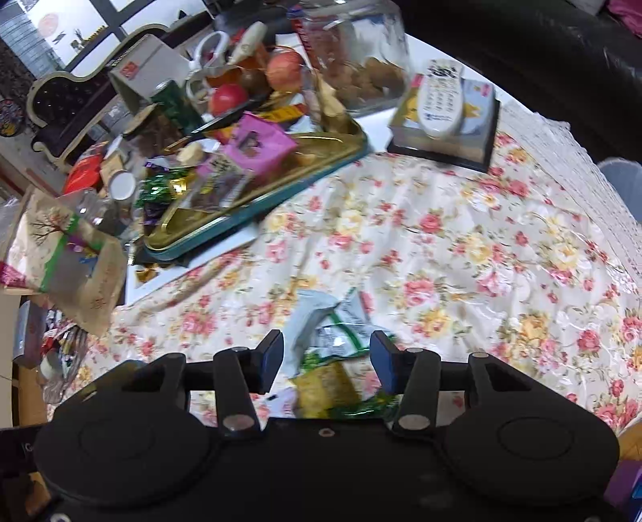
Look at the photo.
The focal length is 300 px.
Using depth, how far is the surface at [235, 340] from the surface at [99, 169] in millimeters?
Straight line: 534 mm.
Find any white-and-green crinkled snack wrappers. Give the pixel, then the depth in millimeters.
[332, 325], 235 mm
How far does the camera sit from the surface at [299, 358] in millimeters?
It's 250 mm away.
